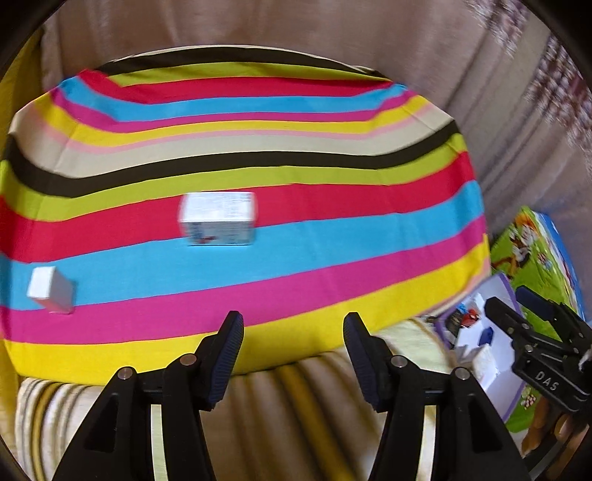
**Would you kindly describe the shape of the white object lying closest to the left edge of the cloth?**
It is a small, rectangular block shape.

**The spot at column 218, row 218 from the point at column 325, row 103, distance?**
Around 47 cm.

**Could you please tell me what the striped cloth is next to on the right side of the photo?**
The striped cloth is next to a white bin with a purple rim that holds assorted small items.

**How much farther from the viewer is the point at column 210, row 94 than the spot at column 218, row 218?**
Around 21 cm.

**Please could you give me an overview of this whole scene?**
A brightly striped, multicoloured cloth is spread out with two whitish, box-like objects resting on it. Black gripper fingers reach in from the bottom of the view, and a bin of assorted items stands to the right. Greyish-brown curtains hang in the background.

